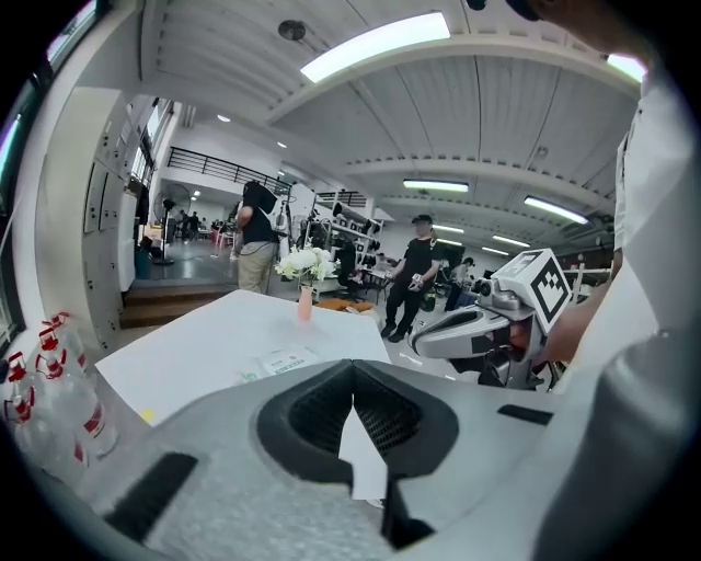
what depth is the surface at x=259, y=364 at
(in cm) About 31.6 centimeters
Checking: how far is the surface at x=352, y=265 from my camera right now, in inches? About 138.3 inches
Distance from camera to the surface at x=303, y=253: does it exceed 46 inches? Nope
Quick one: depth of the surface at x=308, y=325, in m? About 0.624 meters
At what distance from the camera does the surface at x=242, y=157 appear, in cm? About 479.0 centimeters
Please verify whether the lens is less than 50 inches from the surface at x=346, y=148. Nope
